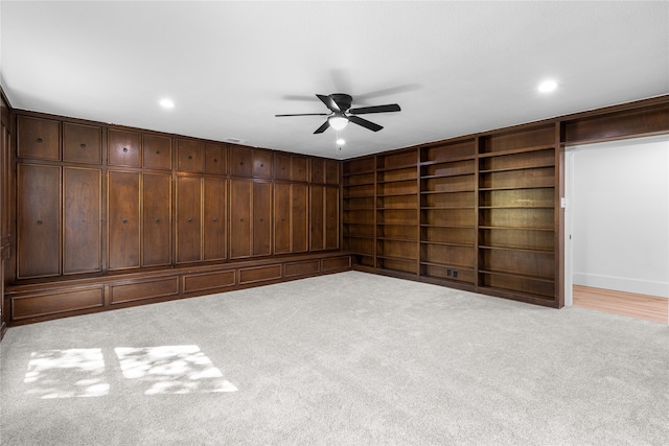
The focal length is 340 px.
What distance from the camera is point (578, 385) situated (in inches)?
96.1

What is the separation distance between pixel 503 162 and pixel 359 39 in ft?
12.4

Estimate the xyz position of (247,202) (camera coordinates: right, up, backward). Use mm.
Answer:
(-1616, 387, -6238)

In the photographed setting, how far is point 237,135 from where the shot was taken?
5383 mm

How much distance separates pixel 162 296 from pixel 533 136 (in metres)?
5.85

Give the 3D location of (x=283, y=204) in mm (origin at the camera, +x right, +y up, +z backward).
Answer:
(-1021, 379, -6781)

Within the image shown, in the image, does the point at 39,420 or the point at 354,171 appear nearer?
the point at 39,420

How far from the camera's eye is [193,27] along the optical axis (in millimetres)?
2268

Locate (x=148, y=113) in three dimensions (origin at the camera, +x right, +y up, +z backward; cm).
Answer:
(-232, 137, -421)

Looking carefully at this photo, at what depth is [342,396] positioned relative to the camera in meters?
2.30

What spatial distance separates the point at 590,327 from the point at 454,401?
8.30 ft

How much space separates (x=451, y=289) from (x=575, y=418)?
11.8 ft

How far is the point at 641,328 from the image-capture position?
12.1 ft

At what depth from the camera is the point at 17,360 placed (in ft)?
9.46

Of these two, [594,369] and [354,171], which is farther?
[354,171]

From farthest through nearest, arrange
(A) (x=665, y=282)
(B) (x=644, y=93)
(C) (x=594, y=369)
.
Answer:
(A) (x=665, y=282) → (B) (x=644, y=93) → (C) (x=594, y=369)

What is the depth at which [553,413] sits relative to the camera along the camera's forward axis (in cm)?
211

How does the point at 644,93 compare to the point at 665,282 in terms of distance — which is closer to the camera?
the point at 644,93

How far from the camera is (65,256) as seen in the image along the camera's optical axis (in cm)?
446

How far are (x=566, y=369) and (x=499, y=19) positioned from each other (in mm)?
2667

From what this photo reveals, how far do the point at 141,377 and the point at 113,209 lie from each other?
3.12 meters

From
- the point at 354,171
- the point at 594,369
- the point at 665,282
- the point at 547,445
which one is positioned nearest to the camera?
the point at 547,445

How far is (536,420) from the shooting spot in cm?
203
